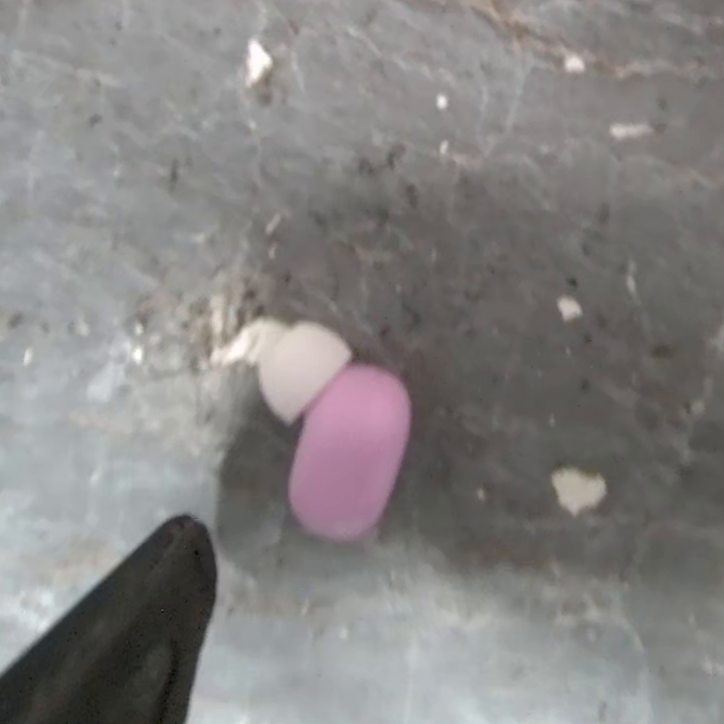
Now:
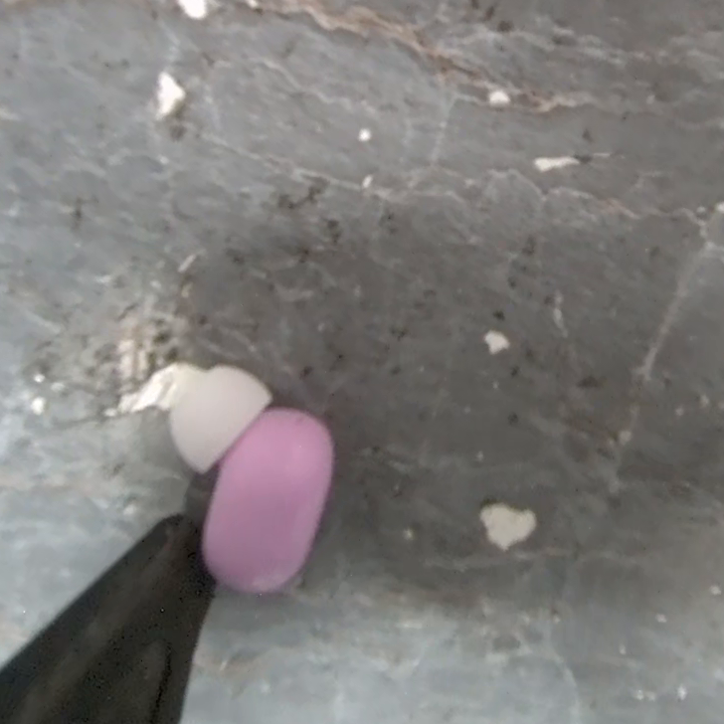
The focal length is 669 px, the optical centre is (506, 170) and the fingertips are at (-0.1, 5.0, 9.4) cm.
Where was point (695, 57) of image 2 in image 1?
out of view
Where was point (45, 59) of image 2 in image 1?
[145, 28]
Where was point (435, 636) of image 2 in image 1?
[505, 595]
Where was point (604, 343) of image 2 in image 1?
[677, 313]
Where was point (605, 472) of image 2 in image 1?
[676, 443]
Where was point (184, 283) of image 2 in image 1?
[270, 243]
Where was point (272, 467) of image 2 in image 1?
[353, 422]
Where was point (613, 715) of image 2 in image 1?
[681, 685]
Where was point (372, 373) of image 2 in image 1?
[447, 334]
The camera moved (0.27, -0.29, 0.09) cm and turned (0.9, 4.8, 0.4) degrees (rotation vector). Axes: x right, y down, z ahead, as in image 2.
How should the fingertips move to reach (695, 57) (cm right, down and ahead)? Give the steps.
Match in image 1: out of view, so can't triangulate
Depth by eye ≈ 9.6 cm
Right of the camera = (x − centre x) × depth ÷ focal length = (695 − 506) × 9.6 ÷ 669 = 2.7 cm
Down from the camera = (y − centre y) × depth ÷ focal length = (57 − 170) × 9.6 ÷ 669 = -1.6 cm
Offset = (right, down, depth) − fingertips = (2.7, -1.6, 9.6) − (-0.1, 5.0, 9.4) = (2.8, -6.6, 0.2) cm
Would closing now pinch that exact spot? no
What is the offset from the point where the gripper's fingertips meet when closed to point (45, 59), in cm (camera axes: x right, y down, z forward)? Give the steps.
Match in image 1: (145, 28)
Lens distortion: small
With the camera's turn undone = (145, 28) rotated by (-0.9, -4.8, -0.4) degrees = (69, 35)
Disparity in x = 69 − 45 = 24 px
Pixels from centre = 69 − 506 = -437 px
Depth = (focal length × move right − pixels from centre × move ahead) ÷ disparity = (669 × 0.27 − (-437) × 0.09) ÷ 24 = (180.63 − (-39.33)) ÷ 24 = 219.96 ÷ 24 = 9.2 cm
Right of the camera = (x − centre x) × depth ÷ focal length = (45 − 506) × 9.2 ÷ 669 = -6.3 cm
Down from the camera = (y − centre y) × depth ÷ focal length = (59 − 170) × 9.2 ÷ 669 = -1.5 cm
Offset = (right, down, depth) − fingertips = (-6.3, -1.5, 9.2) − (-0.1, 5.0, 9.4) = (-6.2, -6.5, -0.2) cm
Would closing now pinch that exact spot? no
